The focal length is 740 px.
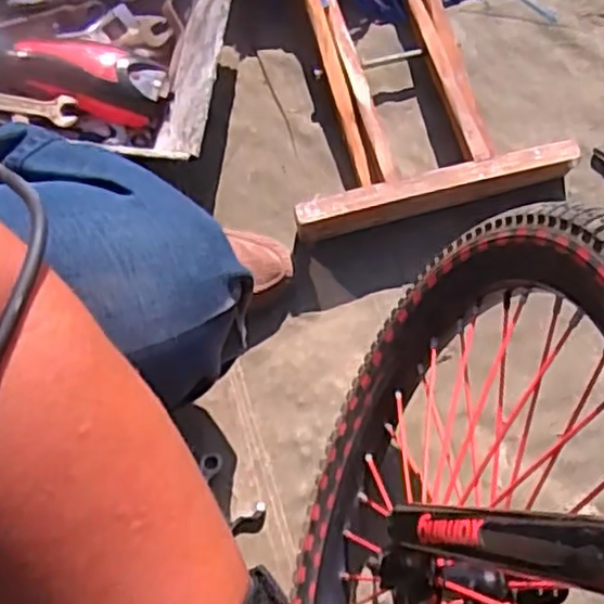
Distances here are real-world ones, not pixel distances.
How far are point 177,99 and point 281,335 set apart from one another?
283 millimetres

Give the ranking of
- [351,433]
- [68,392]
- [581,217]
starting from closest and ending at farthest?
[68,392] < [581,217] < [351,433]

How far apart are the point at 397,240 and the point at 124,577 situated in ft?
1.93

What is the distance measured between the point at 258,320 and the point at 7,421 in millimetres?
547

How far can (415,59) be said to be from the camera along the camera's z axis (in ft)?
2.75

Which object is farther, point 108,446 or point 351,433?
point 351,433

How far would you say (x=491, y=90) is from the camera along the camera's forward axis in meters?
0.85

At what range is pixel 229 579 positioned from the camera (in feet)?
0.92

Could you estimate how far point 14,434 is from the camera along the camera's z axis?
0.24 meters

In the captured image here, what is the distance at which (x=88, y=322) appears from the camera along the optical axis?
26.9 cm

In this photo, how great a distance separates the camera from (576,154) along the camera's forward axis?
75.7cm

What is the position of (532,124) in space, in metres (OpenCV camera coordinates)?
(0.273, -0.210, 0.837)

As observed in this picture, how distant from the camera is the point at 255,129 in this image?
846 mm

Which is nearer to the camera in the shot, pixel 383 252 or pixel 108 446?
pixel 108 446

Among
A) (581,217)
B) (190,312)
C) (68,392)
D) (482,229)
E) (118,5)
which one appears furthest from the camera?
(118,5)

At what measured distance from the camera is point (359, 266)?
802mm

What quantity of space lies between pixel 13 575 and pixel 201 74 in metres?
0.61

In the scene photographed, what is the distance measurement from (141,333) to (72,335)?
72 mm

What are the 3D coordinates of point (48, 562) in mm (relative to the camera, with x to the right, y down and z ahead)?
(-80, 82, 253)

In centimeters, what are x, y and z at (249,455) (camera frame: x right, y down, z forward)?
(-4.8, 14.8, 74.2)

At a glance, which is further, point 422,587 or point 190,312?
point 422,587

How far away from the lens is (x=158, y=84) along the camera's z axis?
82.2 centimetres

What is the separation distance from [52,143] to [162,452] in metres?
0.18
